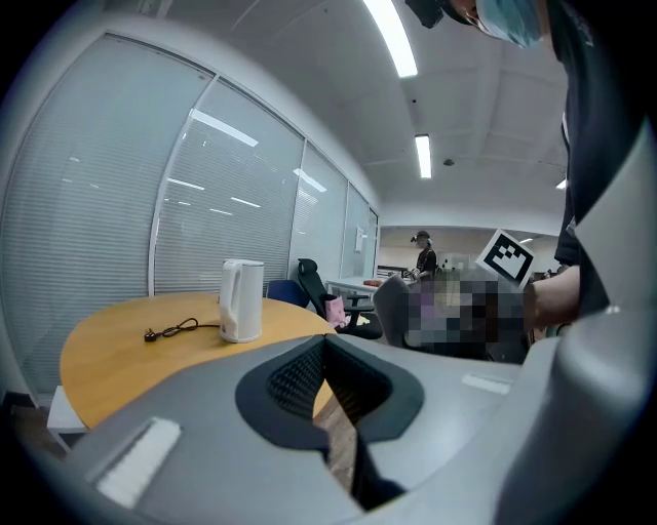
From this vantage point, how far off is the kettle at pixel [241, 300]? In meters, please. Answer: 0.410 m
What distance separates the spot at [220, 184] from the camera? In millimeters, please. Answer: 873 mm
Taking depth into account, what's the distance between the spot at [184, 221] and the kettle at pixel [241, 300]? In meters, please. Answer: 0.772 m
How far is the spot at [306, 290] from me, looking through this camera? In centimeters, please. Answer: 130.3 cm
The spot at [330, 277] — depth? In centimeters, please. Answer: 212.3 cm
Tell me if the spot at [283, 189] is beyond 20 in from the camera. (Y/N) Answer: Y
